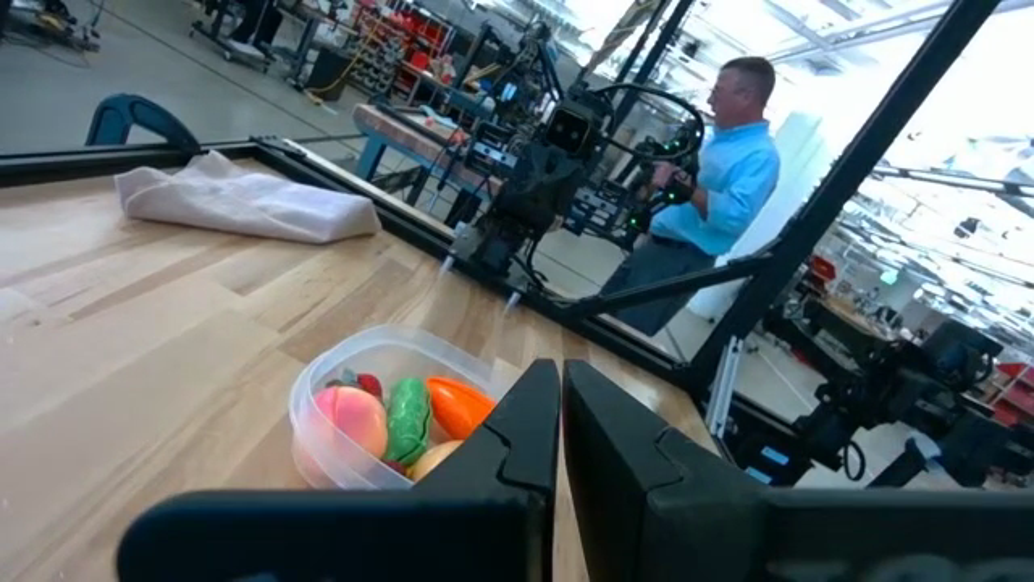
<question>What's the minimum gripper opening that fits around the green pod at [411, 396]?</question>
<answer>Roughly 2.6 cm</answer>
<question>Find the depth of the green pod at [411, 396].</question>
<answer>Roughly 34.7 cm</answer>
